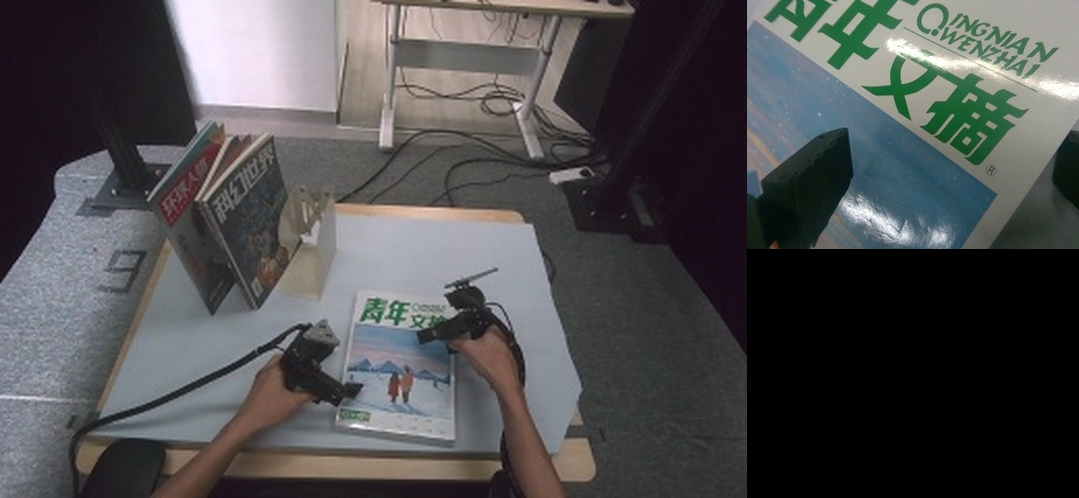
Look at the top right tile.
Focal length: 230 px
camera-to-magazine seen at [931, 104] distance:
99 mm
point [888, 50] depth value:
111 mm
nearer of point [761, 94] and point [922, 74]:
point [922, 74]
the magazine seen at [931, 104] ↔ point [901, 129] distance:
18 mm
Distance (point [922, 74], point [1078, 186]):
74 mm
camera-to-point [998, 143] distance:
85 mm
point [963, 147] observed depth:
90 mm
